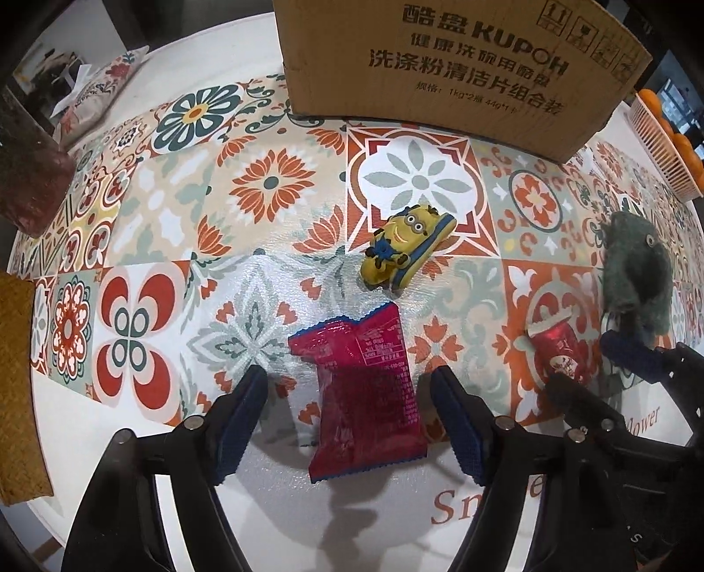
(1) Work out how far the magenta snack packet near [365, 387] is from the yellow Minion toy near [405, 251]. Give it in millimeters. Answer in a sentence.
Solution: distance from the magenta snack packet to the yellow Minion toy is roughly 60 mm
(2) How wide must the gripper open to fit around the yellow Minion toy? Give it in millimeters. Answer in a sentence.
Solution: The true width of the yellow Minion toy is 26 mm.
(3) Give me a length estimate for the yellow Minion toy. Give it in millimeters. Answer in a sentence.
Solution: The estimate for the length of the yellow Minion toy is 49 mm.
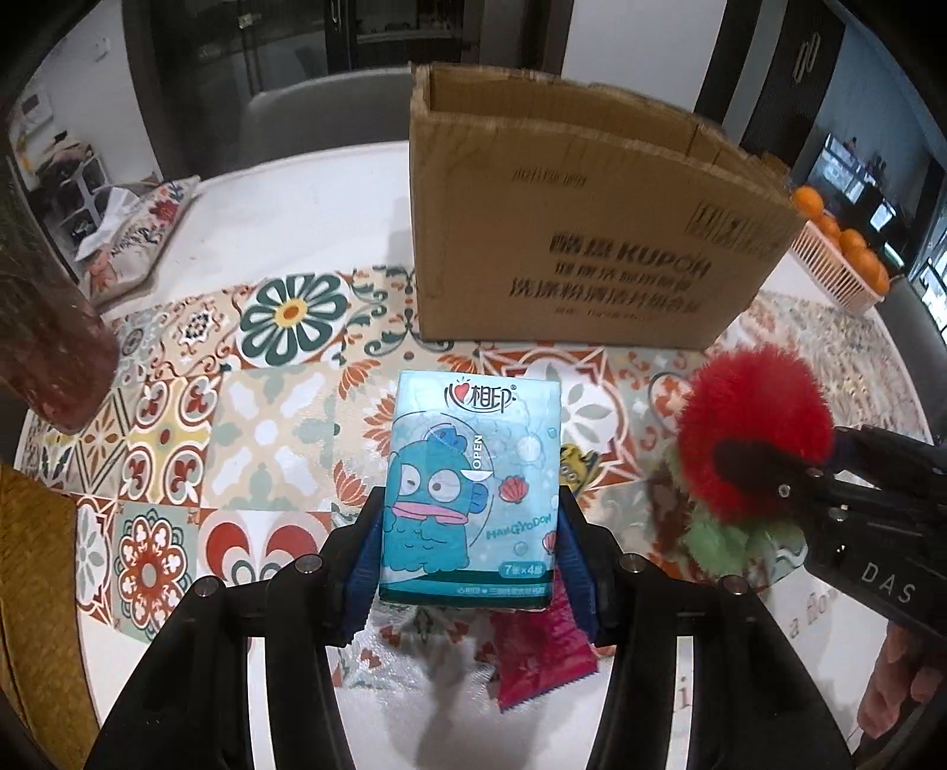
(4) Work out how far the patterned table runner near [266, 426] is from the plush near [754, 392]. Give it in millimeters. Answer in a sentence.
Solution: distance from the patterned table runner to the plush is roughly 256 mm
(5) How wide must the gripper open to fit around the blue tissue pack? Give it in millimeters. Answer in a sentence.
Solution: The true width of the blue tissue pack is 50 mm.
